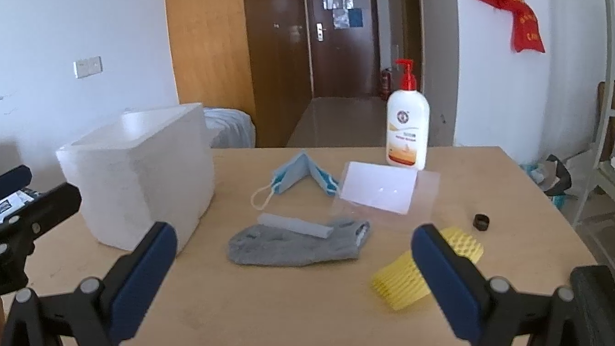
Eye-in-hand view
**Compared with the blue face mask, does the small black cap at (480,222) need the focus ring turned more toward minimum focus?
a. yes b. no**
a. yes

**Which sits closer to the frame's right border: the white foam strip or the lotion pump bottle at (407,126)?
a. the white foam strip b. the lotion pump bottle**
b. the lotion pump bottle

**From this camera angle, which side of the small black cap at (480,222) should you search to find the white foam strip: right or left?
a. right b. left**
b. left

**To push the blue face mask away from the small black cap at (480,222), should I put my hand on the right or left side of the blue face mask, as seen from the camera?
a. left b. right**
b. right

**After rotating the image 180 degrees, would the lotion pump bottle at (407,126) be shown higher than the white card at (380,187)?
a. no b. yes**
a. no

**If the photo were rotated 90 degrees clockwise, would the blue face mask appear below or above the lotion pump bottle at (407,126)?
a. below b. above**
b. above

